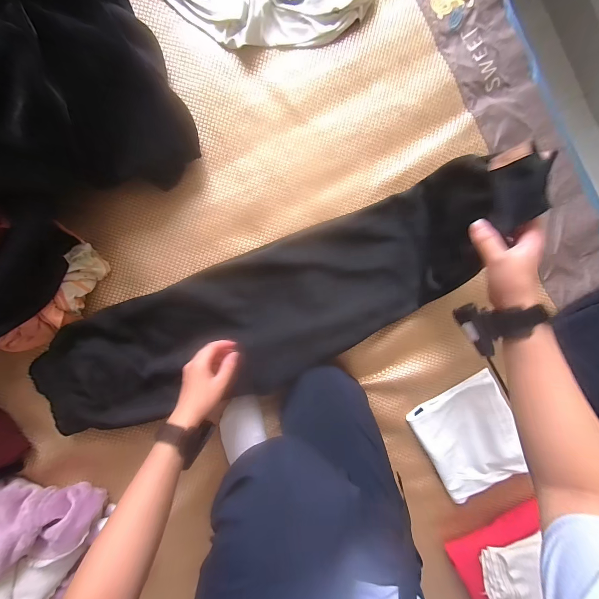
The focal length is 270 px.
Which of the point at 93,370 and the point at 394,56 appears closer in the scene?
the point at 93,370

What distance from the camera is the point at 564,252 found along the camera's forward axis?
0.504m

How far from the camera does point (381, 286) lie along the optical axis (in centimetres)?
51.5

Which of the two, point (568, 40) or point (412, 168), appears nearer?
point (412, 168)

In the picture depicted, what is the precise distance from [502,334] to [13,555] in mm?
779

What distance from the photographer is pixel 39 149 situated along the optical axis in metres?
0.345

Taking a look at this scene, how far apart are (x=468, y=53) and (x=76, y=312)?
0.819m

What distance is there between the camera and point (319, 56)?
18.75 inches

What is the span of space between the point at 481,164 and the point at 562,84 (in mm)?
1326

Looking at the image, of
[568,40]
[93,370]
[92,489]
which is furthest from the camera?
[568,40]

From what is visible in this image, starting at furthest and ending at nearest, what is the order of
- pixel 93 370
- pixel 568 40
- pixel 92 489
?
pixel 568 40 → pixel 92 489 → pixel 93 370

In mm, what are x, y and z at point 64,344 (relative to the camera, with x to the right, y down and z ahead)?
(-373, 71, 434)

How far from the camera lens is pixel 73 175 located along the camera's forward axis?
389mm

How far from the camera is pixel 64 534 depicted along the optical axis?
17.53 inches

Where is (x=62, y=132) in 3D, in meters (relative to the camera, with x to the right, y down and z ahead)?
(-0.311, -0.220, 0.360)

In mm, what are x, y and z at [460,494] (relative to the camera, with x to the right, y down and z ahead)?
(306, 370, 519)

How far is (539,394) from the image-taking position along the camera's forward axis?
0.991 feet

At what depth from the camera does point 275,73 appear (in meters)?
0.472

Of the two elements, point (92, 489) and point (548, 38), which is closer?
point (92, 489)

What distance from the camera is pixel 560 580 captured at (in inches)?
8.46

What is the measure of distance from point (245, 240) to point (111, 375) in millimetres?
314

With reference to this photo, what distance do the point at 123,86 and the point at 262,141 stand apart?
0.210 m

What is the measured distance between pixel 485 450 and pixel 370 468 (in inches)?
11.27
